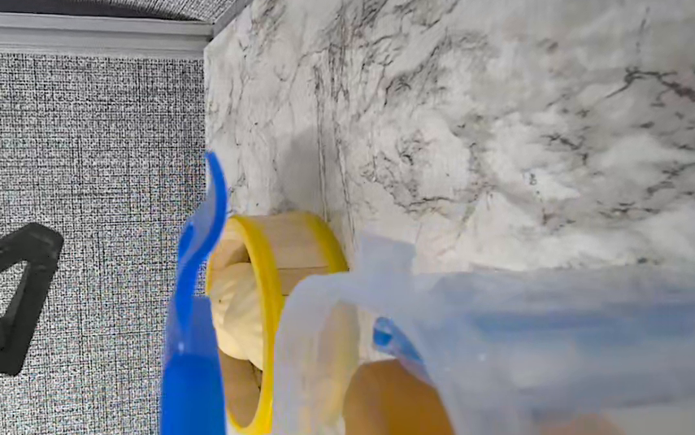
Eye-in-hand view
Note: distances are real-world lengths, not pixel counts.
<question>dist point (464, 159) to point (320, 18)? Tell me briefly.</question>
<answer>I'd say 0.188 m.</answer>
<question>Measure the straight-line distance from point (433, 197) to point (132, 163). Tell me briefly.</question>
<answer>That's roughly 0.568 m.</answer>
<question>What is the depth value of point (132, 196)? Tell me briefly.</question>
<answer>Its depth is about 0.758 m.</answer>
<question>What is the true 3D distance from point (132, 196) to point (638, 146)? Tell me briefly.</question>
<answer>Estimated: 0.672 m.</answer>
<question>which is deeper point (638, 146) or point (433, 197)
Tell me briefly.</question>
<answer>Point (433, 197) is the farther one.</answer>
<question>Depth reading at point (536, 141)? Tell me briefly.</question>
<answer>0.261 m, roughly.</answer>
